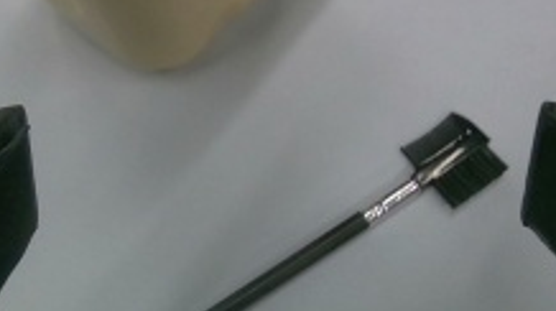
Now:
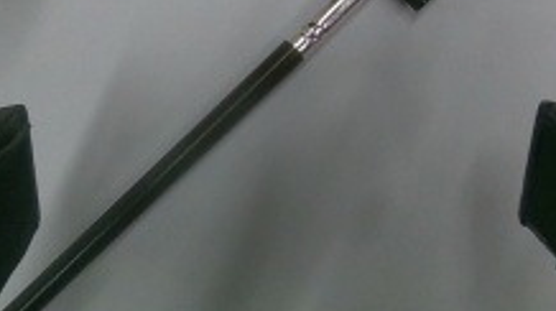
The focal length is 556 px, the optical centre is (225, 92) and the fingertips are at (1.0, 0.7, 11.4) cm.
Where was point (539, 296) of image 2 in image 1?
out of view
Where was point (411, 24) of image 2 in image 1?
[449, 218]
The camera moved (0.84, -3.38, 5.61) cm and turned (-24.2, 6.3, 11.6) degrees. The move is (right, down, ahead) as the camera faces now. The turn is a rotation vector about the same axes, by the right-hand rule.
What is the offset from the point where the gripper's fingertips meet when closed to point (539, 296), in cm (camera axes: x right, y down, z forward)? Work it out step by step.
Match in image 1: out of view, so can't triangulate
Depth by eye ≈ 12.4 cm
Right of the camera = (x − centre x) × depth ÷ focal length = (539 − 225) × 12.4 ÷ 556 = 7.0 cm
Down from the camera = (y − centre y) × depth ÷ focal length = (296 − 92) × 12.4 ÷ 556 = 4.5 cm
Offset = (right, down, depth) − fingertips = (7.0, 4.5, 12.4) − (1.0, 0.7, 11.4) = (6.0, 3.8, 1.0) cm
Would closing now pinch that exact spot? no
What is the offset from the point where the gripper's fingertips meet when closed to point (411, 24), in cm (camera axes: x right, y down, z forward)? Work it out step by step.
Match in image 1: (449, 218)
Lens distortion: small
Without the rotation = (449, 218) rotated by (24.2, -6.3, -11.6) degrees = (379, -60)
Shift in y = -60 − 24 = -84 px
Pixels from centre = -60 − 92 = -152 px
Depth = (focal length × move down − pixels from centre × move ahead) ÷ shift = (556 × (-3.38) − (-152) × 5.61) ÷ (-84) = (-1879.28 − (-852.72)) ÷ (-84) = -1026.56 ÷ (-84) = 12.2 cm
Right of the camera = (x − centre x) × depth ÷ focal length = (411 − 225) × 12.2 ÷ 556 = 4.1 cm
Down from the camera = (y − centre y) × depth ÷ focal length = (24 − 92) × 12.2 ÷ 556 = -1.5 cm
Offset = (right, down, depth) − fingertips = (4.1, -1.5, 12.2) − (1.0, 0.7, 11.4) = (3.1, -2.2, 0.8) cm
Would closing now pinch that exact spot? no
